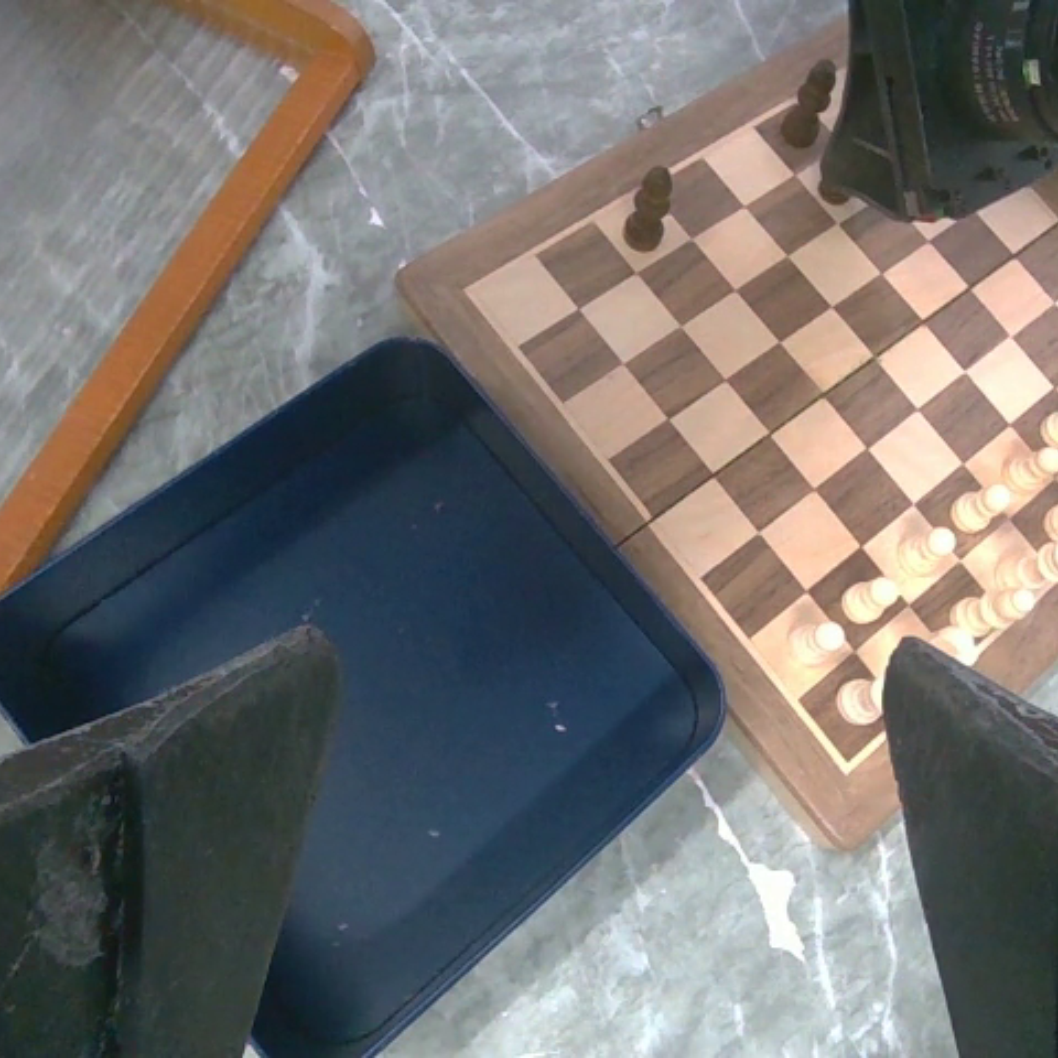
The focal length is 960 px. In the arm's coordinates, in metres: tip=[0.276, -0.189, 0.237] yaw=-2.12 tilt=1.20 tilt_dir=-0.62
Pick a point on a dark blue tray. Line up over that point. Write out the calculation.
Dark blue tray: pixel (378, 523)
Going straight down, the gripper lands at: (529, 758)
Offset right in the picture ≈ -0.064 m
Offset up in the picture ≈ 0.090 m
Picture right, in the arm's axes = (cos(yaw), sin(yaw)) = (cos(-2.12), sin(-2.12)) = (-0.522, -0.853)
Picture up, in the arm's axes = (-sin(yaw), cos(yaw)) = (0.853, -0.522)
Move = offset right × picture right + offset up × picture up = -0.064 × (-0.522, -0.853) + 0.090 × (0.853, -0.522) = (0.110, 0.008) m
New position = tip + move = (0.276, -0.189) + (0.110, 0.008) = (0.386, -0.181) m
Distance to move = √(0.110² + 0.008²) = 0.110 m
Lined up before the move (within 0.02 m)? 0.110 ≥ 0.02, so no
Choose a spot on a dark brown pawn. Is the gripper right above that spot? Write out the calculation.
Dark brown pawn: pixel (657, 186)
Going straight down, the gripper lands at: (529, 758)
Offset right in the picture ≈ 0.036 m
Offset up in the picture ≈ 0.215 m
Picture right, in the arm's axes = (cos(yaw), sin(yaw)) = (cos(-2.12), sin(-2.12)) = (-0.522, -0.853)
Picture up, in the arm's axes = (-sin(yaw), cos(yaw)) = (0.853, -0.522)
Move = offset right × picture right + offset up × picture up = 0.036 × (-0.522, -0.853) + 0.215 × (0.853, -0.522) = (0.165, -0.143) m
New position = tip + move = (0.276, -0.189) + (0.165, -0.143) = (0.441, -0.332) m
Distance to move = √(0.165² + (-0.143)²) = 0.218 m
Lined up (within 0.02 m)? 0.218 ≥ 0.02, so no
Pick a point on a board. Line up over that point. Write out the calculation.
Board: pixel (774, 380)
Going straight down, the gripper lands at: (529, 758)
Offset right in the picture ≈ 0.093 m
Offset up in the picture ≈ 0.154 m
Picture right, in the arm's axes = (cos(yaw), sin(yaw)) = (cos(-2.12), sin(-2.12)) = (-0.522, -0.853)
Picture up, in the arm's axes = (-sin(yaw), cos(yaw)) = (0.853, -0.522)
Move = offset right × picture right + offset up × picture up = 0.093 × (-0.522, -0.853) + 0.154 × (0.853, -0.522) = (0.083, -0.160) m
New position = tip + move = (0.276, -0.189) + (0.083, -0.160) = (0.359, -0.349) m
Distance to move = √(0.083² + (-0.160)²) = 0.180 m
Lined up before the move (within 0.02 m)? 0.180 ≥ 0.02, so no
